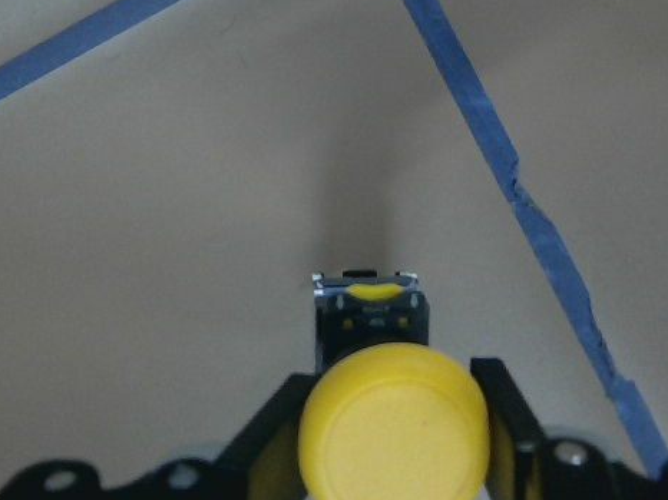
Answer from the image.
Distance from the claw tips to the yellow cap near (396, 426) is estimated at 3cm.
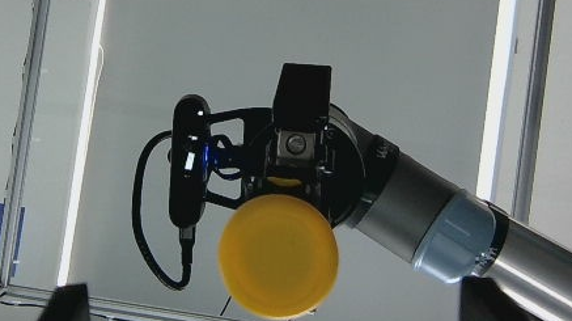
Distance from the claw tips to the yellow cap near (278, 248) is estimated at 4cm.
